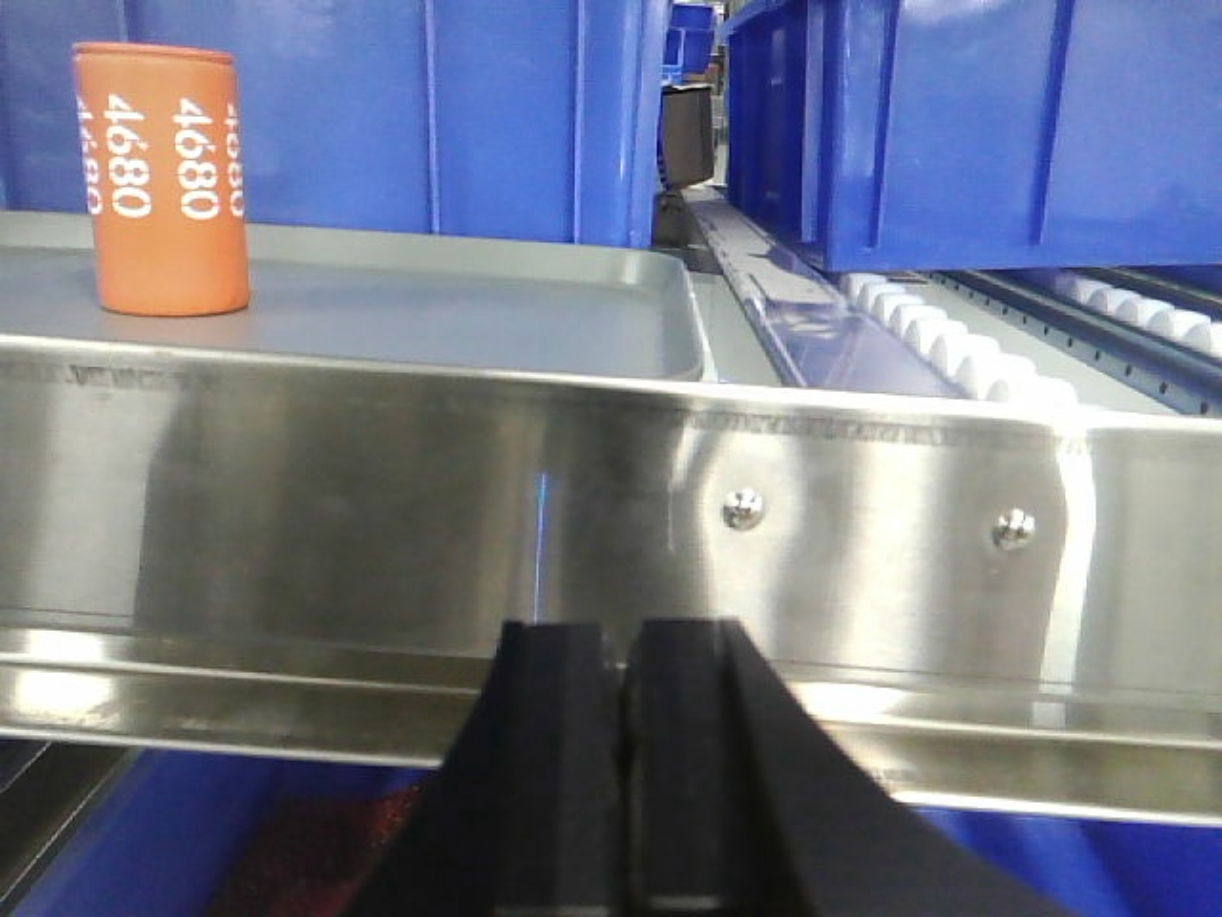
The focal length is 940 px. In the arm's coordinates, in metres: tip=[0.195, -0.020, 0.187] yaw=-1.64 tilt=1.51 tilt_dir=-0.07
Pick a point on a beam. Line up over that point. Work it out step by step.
Beam: at (571, 516)
Going straight down, the gripper lands at: (611, 663)
Offset right in the picture ≈ -0.007 m
Offset up in the picture ≈ 0.086 m
Picture right, in the arm's axes = (cos(yaw), sin(yaw)) = (cos(-1.64), sin(-1.64)) = (-0.069, -0.998)
Picture up, in the arm's axes = (-sin(yaw), cos(yaw)) = (0.998, -0.069)
Move = offset right × picture right + offset up × picture up = -0.007 × (-0.069, -0.998) + 0.086 × (0.998, -0.069) = (0.086, 0.001) m
New position = tip + move = (0.195, -0.020) + (0.086, 0.001) = (0.281, -0.019) m
Distance to move = √(0.086² + 0.001²) = 0.086 m
Lined up before moving (within 0.02 m)? 0.086 ≥ 0.02, so no
